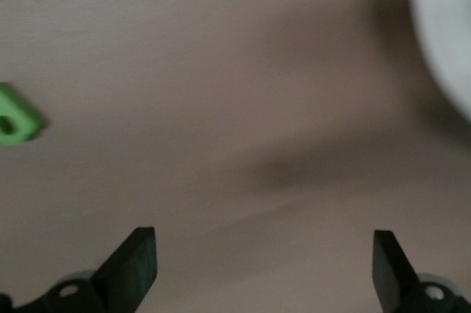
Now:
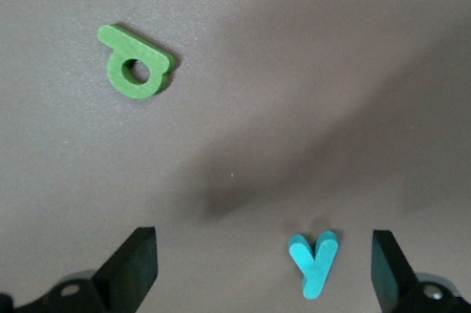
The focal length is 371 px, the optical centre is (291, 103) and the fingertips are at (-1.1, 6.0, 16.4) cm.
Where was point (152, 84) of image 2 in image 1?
[16, 137]
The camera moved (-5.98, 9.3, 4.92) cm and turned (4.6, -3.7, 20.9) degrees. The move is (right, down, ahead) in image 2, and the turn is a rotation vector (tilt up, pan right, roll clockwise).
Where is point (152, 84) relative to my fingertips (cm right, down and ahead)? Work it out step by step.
In image 1: (16, 137)
Lens distortion: small
Corrected for the turn = (16, 137) rotated by (-4.6, 3.7, -20.9) degrees = (80, 255)
Shift in y = 255 − 84 = 171 px
Pixels from centre = 255 − 103 = 152 px
Depth = (focal length × move down − pixels from centre × move ahead) / shift = (371 × 9.3 − 152 × 4.92) / 171 = (3450.3 − 747.84) / 171 = 2702.46 / 171 = 15.8 cm
Right of the camera = (x − centre x) × depth / focal length = (152 − 291) × 15.8 / 371 = -5.9 cm
Down from the camera = (y − centre y) × depth / focal length = (84 − 103) × 15.8 / 371 = -0.8 cm
Offset = (right, down, depth) − fingertips = (-5.9, -0.8, 15.8) − (-1.1, 6.0, 16.4) = (-4.8, -6.8, -0.6) cm
Would closing now pinch that exact spot? no
